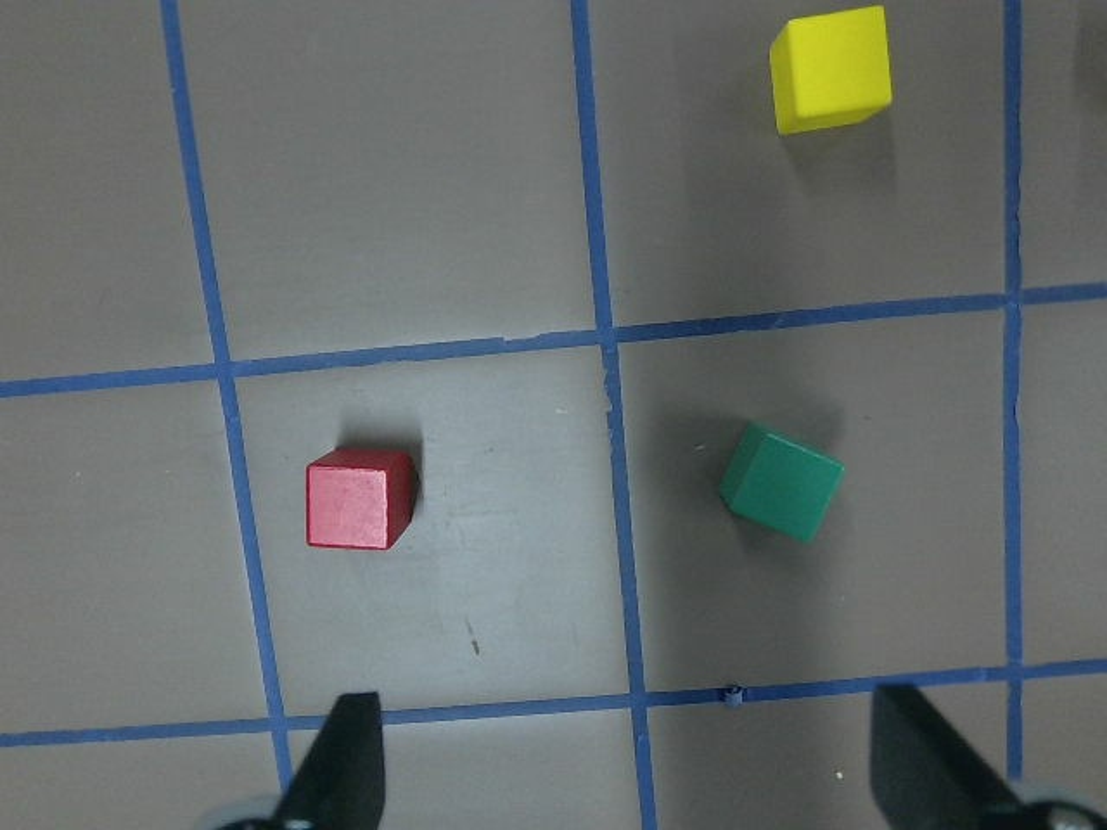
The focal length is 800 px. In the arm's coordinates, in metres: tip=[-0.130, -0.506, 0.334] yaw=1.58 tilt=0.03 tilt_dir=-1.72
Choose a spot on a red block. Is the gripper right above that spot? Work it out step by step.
Red block: at (358, 488)
Spot straight below the gripper: (601, 451)
Offset right in the image: about -0.138 m
Offset up in the image: about -0.012 m
Image right, in the arm's axes = (cos(yaw), sin(yaw)) = (cos(1.58), sin(1.58)) = (-0.009, 1.000)
Image up, in the arm's axes = (-sin(yaw), cos(yaw)) = (-1.000, -0.009)
Move = offset right * image right + offset up * image up = -0.138 * (-0.009, 1.000) + (-0.012) * (-1.000, -0.009) = (0.013, -0.138) m
Goal = tip + move = (-0.130, -0.506) + (0.013, -0.138) = (-0.117, -0.644) m
Distance to move = sqrt(0.013^2 + (-0.138)^2) = 0.139 m
Lined up (within 0.02 m)? 0.139 >= 0.02, so no
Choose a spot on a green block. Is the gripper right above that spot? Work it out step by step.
Green block: at (779, 483)
Spot straight below the gripper: (601, 451)
Offset right in the image: about 0.098 m
Offset up in the image: about -0.011 m
Image right, in the arm's axes = (cos(yaw), sin(yaw)) = (cos(1.58), sin(1.58)) = (-0.009, 1.000)
Image up, in the arm's axes = (-sin(yaw), cos(yaw)) = (-1.000, -0.009)
Move = offset right * image right + offset up * image up = 0.098 * (-0.009, 1.000) + (-0.011) * (-1.000, -0.009) = (0.010, 0.098) m
Goal = tip + move = (-0.130, -0.506) + (0.010, 0.098) = (-0.120, -0.408) m
Distance to move = sqrt(0.010^2 + 0.098^2) = 0.099 m
Lined up (within 0.02 m)? 0.099 >= 0.02, so no
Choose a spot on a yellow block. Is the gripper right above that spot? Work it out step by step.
Yellow block: at (827, 59)
Spot straight below the gripper: (601, 451)
Offset right in the image: about 0.118 m
Offset up in the image: about 0.211 m
Image right, in the arm's axes = (cos(yaw), sin(yaw)) = (cos(1.58), sin(1.58)) = (-0.009, 1.000)
Image up, in the arm's axes = (-sin(yaw), cos(yaw)) = (-1.000, -0.009)
Move = offset right * image right + offset up * image up = 0.118 * (-0.009, 1.000) + 0.211 * (-1.000, -0.009) = (-0.212, 0.116) m
Goal = tip + move = (-0.130, -0.506) + (-0.212, 0.116) = (-0.342, -0.390) m
Distance to move = sqrt((-0.212)^2 + 0.116^2) = 0.242 m
Lined up (within 0.02 m)? 0.242 >= 0.02, so no
